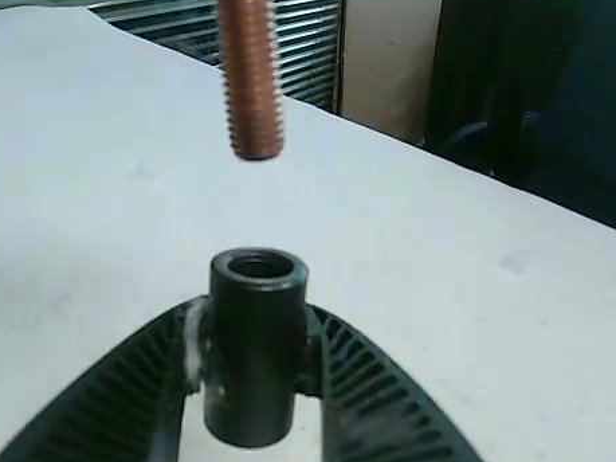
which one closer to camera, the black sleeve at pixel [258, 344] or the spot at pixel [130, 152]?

The black sleeve at pixel [258, 344]

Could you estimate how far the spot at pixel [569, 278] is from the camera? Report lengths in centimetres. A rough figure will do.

~39 cm

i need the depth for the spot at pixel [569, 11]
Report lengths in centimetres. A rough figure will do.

~49 cm

